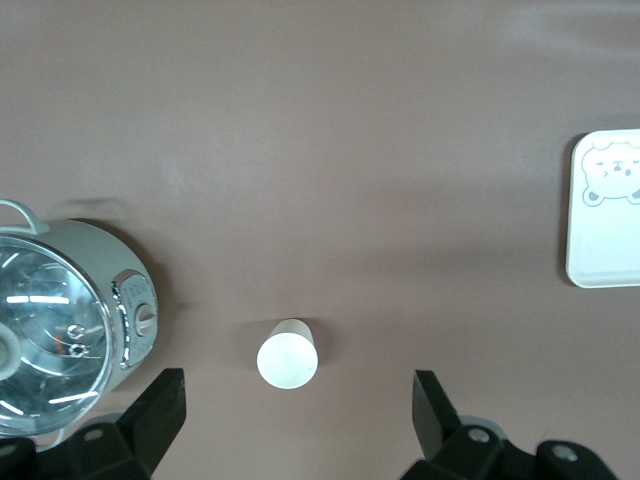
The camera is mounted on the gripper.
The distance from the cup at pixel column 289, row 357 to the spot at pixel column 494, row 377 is 0.33 meters.
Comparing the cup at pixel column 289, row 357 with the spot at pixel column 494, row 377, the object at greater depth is the spot at pixel column 494, row 377.
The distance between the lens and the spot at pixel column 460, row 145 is 0.54 meters.
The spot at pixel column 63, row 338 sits 0.51 meters from the camera.
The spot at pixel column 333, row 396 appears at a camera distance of 0.59 meters.
